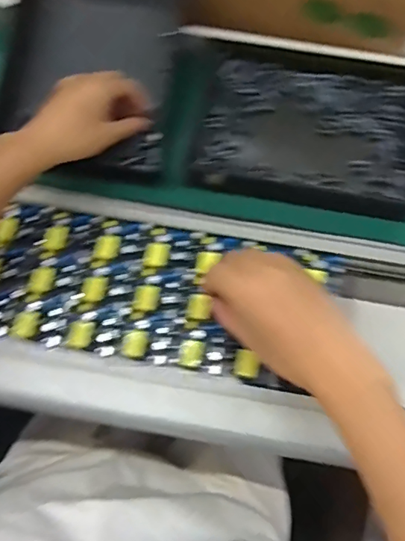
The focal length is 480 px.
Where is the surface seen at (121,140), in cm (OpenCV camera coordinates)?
(-7.5, -12.2, 45.1)

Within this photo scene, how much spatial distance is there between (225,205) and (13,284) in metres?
0.209

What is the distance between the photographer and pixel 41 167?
15.61 inches

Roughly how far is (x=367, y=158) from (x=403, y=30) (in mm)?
127

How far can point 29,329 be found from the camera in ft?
1.383

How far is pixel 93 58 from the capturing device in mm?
477

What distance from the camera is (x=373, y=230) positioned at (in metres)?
0.458

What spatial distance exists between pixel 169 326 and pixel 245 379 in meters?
0.080

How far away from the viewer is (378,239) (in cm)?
45.8

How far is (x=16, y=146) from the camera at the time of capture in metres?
0.385

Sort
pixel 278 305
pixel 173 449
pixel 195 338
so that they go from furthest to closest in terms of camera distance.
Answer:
pixel 173 449 → pixel 195 338 → pixel 278 305

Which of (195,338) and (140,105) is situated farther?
(140,105)

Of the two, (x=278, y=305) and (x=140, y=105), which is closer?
(x=278, y=305)

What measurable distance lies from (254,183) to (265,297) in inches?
6.27

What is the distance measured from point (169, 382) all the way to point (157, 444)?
7.74 inches

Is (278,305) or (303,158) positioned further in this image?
(303,158)

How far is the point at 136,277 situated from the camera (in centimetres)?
44.2

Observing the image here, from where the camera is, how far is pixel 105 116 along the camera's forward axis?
1.372 feet

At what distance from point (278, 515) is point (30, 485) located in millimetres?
271

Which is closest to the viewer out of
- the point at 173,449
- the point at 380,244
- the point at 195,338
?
the point at 195,338

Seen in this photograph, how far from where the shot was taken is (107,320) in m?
0.422

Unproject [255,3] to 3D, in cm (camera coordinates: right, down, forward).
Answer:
(5.4, -27.3, 48.3)

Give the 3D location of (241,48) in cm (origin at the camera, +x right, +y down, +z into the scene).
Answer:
(4.1, -23.5, 50.4)
